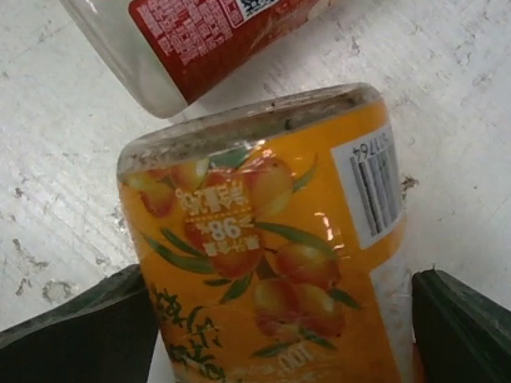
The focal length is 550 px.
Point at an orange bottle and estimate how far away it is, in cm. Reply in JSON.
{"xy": [261, 184], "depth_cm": 10.1}
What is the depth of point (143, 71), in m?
0.104
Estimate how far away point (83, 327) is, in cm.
9.9
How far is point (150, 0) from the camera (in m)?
0.098
